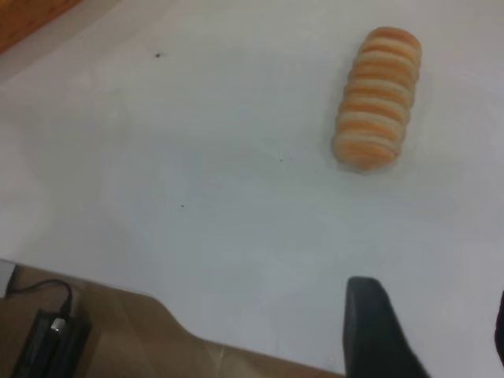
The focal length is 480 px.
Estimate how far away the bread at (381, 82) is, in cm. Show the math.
True span ≈ 14.2 cm
Endpoints: (359, 169), (396, 27)
Span in the image = sqrt((396 - 359)^2 + (169 - 27)^2) = 147 px
Depth = focal length * true span / span in the image = 480 * 14.2 / 147 = 46.4 cm
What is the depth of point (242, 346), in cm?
40.1
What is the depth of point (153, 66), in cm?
49.8
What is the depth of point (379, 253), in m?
0.420
